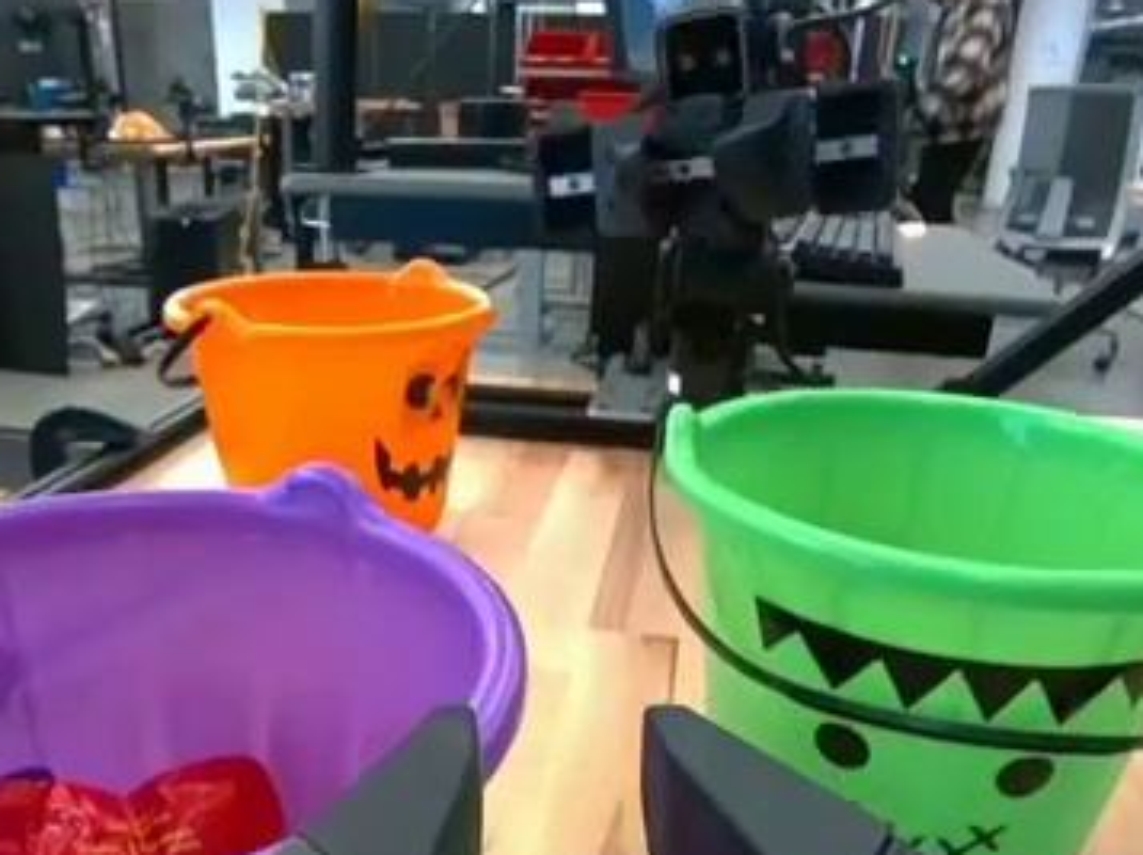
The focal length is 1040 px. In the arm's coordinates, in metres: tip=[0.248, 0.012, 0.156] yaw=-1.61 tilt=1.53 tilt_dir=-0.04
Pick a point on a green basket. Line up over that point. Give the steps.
Green basket: at (942, 587)
Where the gripper would land: below the picture
Offset right in the picture ≈ 0.106 m
Offset up in the picture ≈ 0.136 m
Picture right, in the arm's axes = (cos(yaw), sin(yaw)) = (cos(-1.61), sin(-1.61)) = (-0.039, -0.999)
Picture up, in the arm's axes = (-sin(yaw), cos(yaw)) = (0.999, -0.039)
Move = offset right · picture right + offset up · picture up = 0.106 · (-0.039, -0.999) + 0.136 · (0.999, -0.039) = (0.132, -0.111) m
New position = tip + move = (0.248, 0.012) + (0.132, -0.111) = (0.380, -0.099) m
Distance to move = √(0.132² + (-0.111)²) = 0.172 m
Lined up before moving (within 0.02 m)? 0.172 ≥ 0.02, so no
